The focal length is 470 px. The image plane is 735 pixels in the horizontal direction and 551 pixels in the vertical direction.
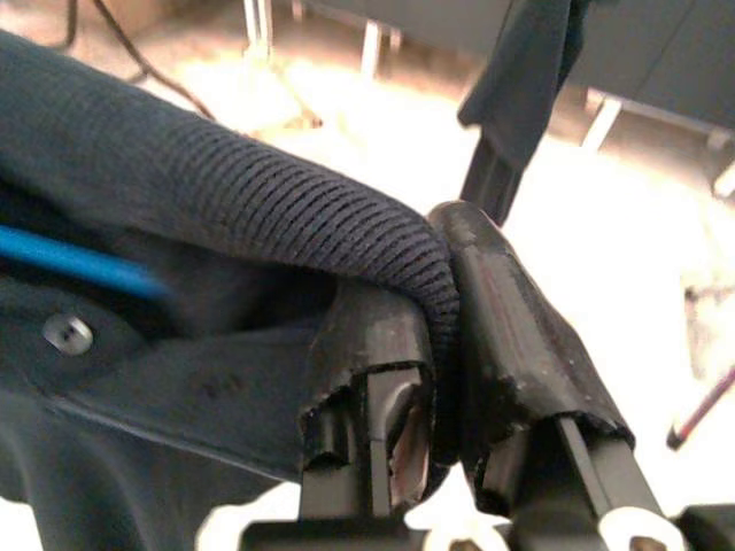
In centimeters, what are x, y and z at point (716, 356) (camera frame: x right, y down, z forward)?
(76.2, 19.5, 100.2)

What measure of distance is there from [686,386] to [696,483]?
196mm

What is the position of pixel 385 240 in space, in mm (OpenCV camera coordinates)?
(3, -4, 61)

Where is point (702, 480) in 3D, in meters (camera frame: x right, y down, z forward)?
(0.614, 0.390, 0.841)

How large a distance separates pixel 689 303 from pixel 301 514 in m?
1.28

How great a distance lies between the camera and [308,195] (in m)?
0.06

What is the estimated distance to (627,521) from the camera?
0.06 metres

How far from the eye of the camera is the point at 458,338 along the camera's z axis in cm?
6.2

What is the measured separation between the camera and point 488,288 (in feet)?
0.21

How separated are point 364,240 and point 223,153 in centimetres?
2.3

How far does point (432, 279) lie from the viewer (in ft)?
0.20

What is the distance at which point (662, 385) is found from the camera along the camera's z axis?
3.101 feet

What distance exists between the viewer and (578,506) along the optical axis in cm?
6.5

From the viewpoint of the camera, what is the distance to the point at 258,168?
6.3 cm

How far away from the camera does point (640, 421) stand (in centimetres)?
89.2

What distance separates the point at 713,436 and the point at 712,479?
8.0 centimetres

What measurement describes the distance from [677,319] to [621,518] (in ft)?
3.94

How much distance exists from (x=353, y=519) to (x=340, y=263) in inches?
1.33
